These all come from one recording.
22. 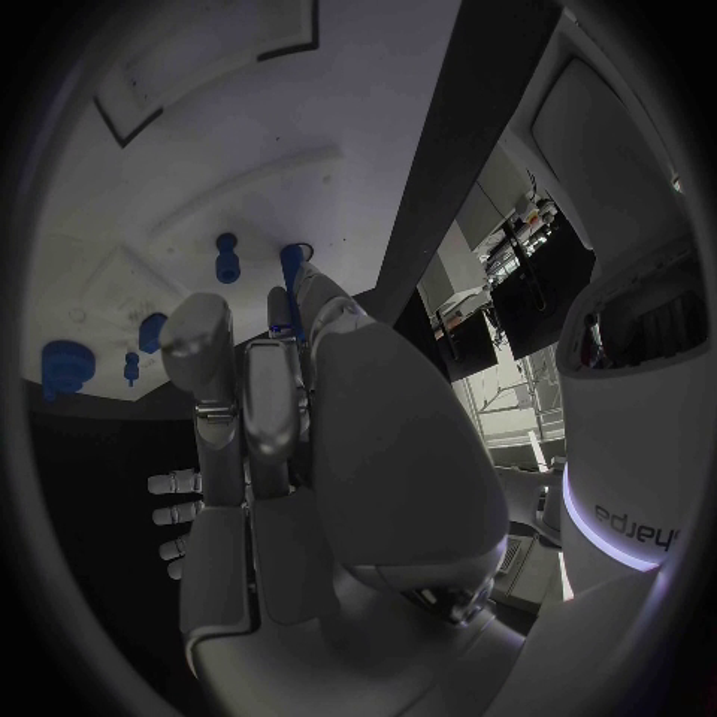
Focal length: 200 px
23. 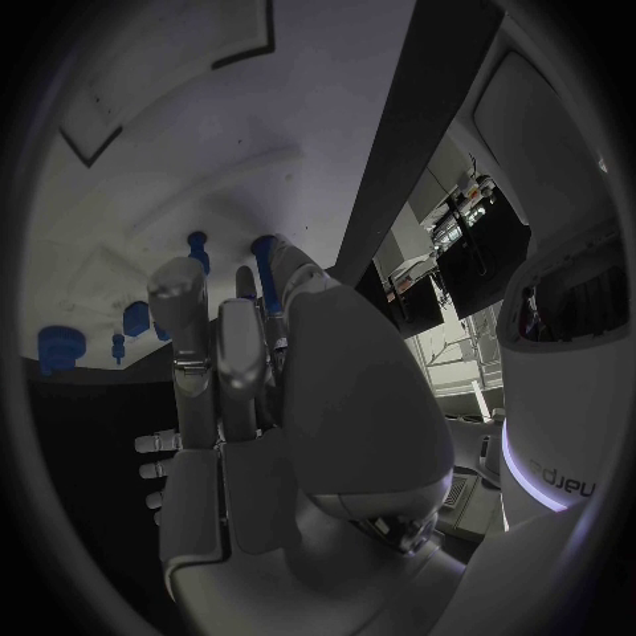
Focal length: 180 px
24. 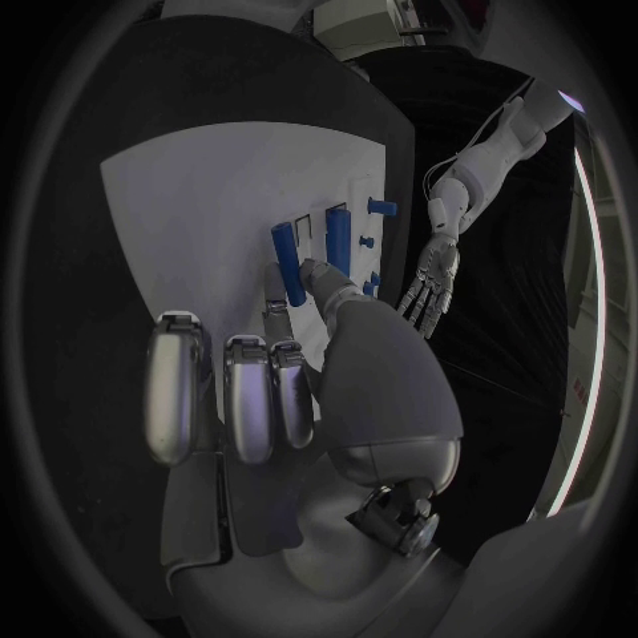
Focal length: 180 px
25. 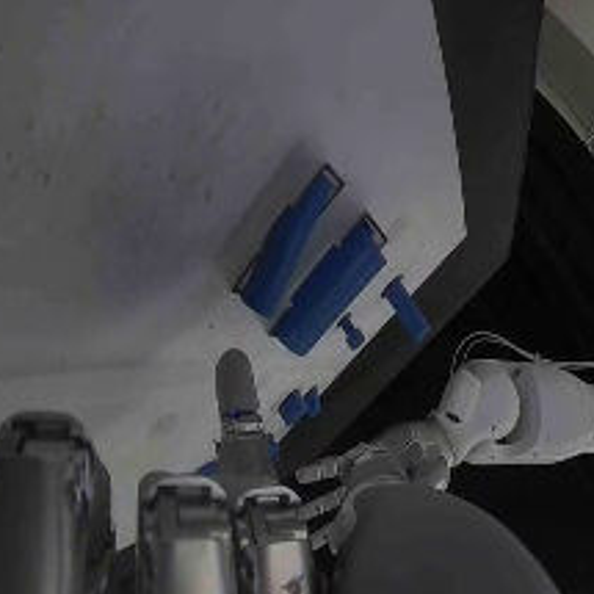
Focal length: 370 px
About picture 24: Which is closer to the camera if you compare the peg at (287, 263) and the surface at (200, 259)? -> surface at (200, 259)
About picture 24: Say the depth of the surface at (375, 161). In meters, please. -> 0.253
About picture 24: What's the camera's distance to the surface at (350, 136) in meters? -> 0.186
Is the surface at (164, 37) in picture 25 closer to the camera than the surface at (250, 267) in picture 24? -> Yep.
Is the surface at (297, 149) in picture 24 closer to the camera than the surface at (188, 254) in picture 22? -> Nope.
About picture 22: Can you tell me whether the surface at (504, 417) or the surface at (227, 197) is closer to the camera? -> surface at (227, 197)
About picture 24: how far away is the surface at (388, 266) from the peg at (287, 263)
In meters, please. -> 0.396
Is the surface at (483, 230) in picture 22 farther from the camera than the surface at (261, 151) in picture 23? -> Yep.
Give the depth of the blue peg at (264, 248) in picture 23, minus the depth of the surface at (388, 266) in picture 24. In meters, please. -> -0.332
